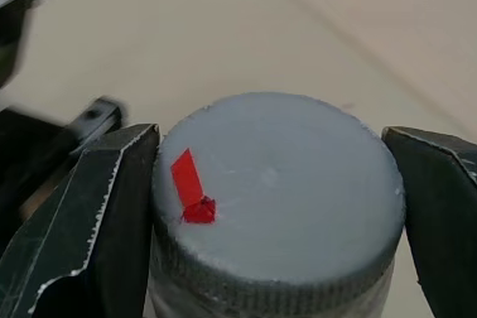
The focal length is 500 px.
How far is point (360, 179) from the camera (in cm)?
9.0
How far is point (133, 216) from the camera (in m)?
0.08
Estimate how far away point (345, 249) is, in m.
0.08
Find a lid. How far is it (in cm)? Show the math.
Pixel: (279, 194)
Opposite edges: (154, 203), (403, 203)
Apparent size = 403 - 154 = 249 px
True size ≈ 4.3 cm
Distance = focal length · true size / apparent size = 500 · 4.3 / 249 = 8.6 cm
